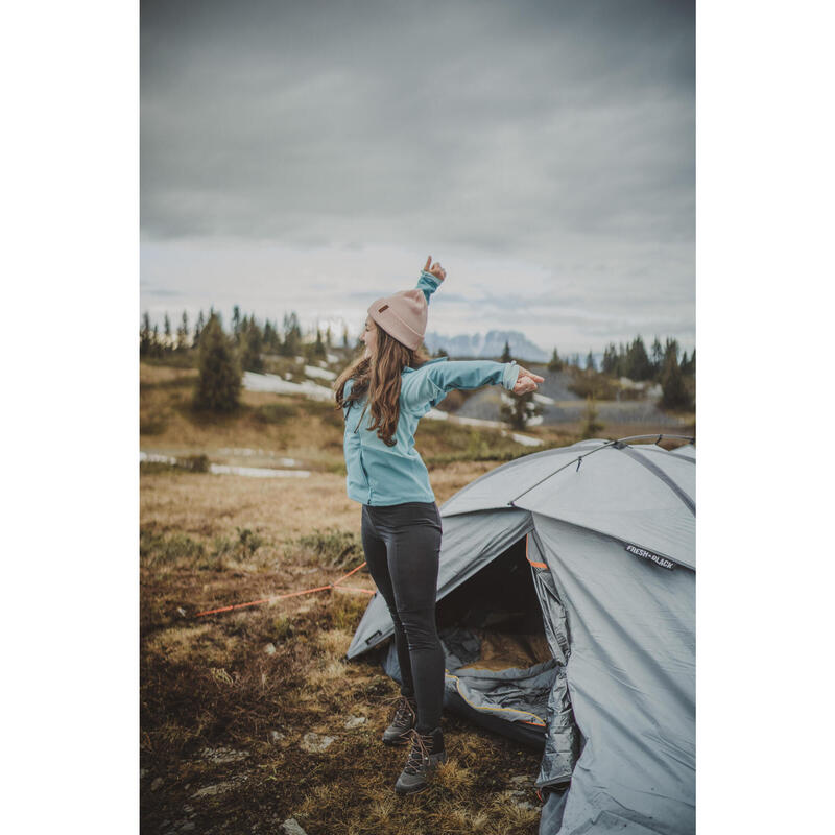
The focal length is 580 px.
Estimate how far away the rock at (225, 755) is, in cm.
193.4
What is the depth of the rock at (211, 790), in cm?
177.1
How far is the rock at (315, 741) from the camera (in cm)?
199.1
